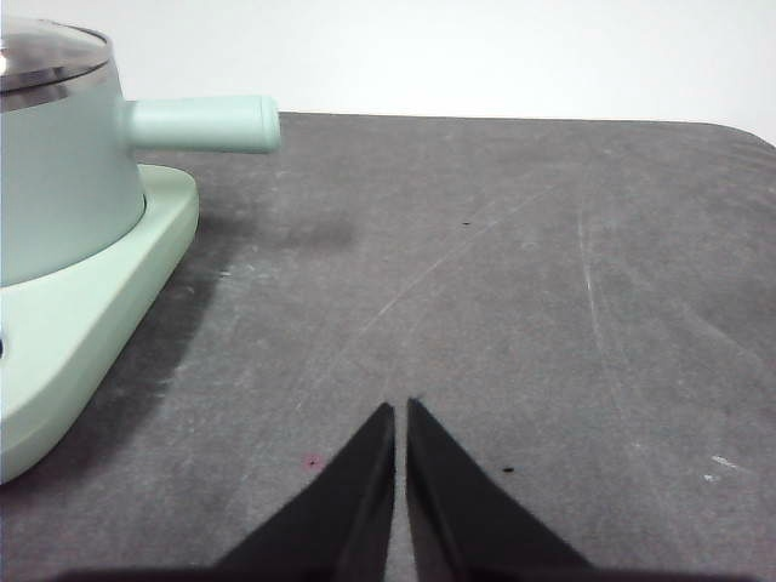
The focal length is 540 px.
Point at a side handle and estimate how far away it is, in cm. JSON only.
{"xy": [200, 123], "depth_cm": 29.7}
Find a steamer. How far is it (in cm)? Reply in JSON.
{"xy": [55, 182], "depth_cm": 25.8}
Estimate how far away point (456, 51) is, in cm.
66.1
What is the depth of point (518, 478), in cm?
24.9
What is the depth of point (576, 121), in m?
0.705
